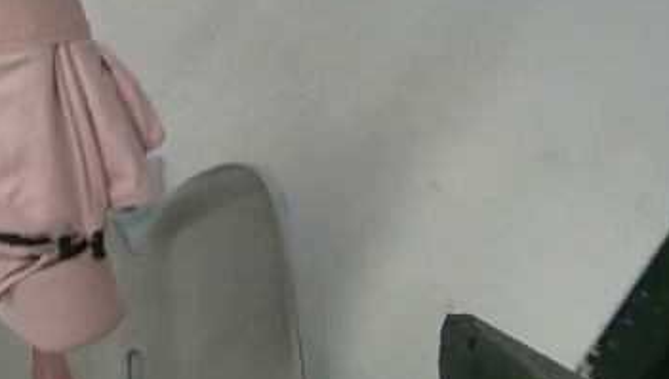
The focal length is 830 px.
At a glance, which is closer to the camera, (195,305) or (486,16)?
(195,305)

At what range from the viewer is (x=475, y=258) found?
0.378 meters

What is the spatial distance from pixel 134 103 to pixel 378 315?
20.2 cm

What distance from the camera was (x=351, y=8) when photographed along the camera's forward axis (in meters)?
0.434

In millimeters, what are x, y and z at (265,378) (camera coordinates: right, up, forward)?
(-30, -82, 357)

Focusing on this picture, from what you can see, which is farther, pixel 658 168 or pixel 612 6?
pixel 612 6

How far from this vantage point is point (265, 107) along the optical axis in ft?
1.351

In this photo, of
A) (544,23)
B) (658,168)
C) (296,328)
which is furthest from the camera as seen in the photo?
(544,23)

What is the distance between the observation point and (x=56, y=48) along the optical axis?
0.581ft

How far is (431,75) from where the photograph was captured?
417 mm

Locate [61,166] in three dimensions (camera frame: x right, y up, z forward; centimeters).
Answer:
(-6.2, 0.5, 18.2)

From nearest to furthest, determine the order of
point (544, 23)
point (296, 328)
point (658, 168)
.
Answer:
point (296, 328) → point (658, 168) → point (544, 23)

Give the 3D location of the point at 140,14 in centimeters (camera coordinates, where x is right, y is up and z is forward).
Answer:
(-10.5, 9.4, 43.8)

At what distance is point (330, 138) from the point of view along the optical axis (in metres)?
0.404

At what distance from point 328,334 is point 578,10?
0.669 feet

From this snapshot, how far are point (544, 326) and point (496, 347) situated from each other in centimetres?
25.2

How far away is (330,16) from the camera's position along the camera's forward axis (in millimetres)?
433

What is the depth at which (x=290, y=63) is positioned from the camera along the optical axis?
0.422 meters

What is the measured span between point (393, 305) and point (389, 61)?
0.125 metres

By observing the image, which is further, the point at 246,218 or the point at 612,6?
the point at 612,6

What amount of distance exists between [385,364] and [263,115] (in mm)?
136

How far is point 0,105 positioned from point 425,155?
252mm

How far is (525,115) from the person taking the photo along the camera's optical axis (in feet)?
1.333
